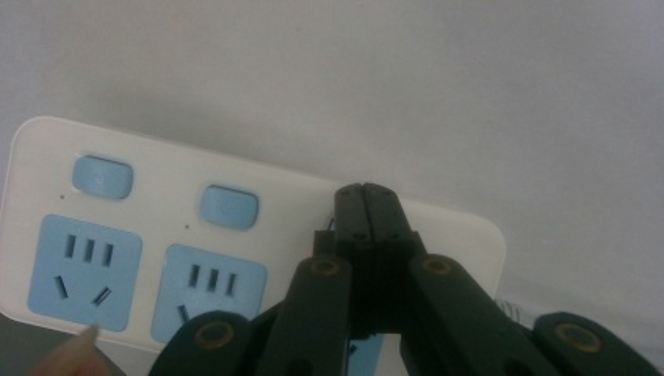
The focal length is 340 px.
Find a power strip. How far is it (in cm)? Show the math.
Location: (157, 229)
Edge pixels: (136, 348), (183, 146)
Apparent size = √((183 − 136)² + (348 − 146)²) = 207 px
Actual size ≈ 6.9 cm
Depth = focal length × actual size ÷ apparent size = 340 × 6.9 ÷ 207 = 11.3 cm
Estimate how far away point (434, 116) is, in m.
0.135
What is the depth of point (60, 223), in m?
0.110
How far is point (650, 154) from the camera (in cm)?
13.5
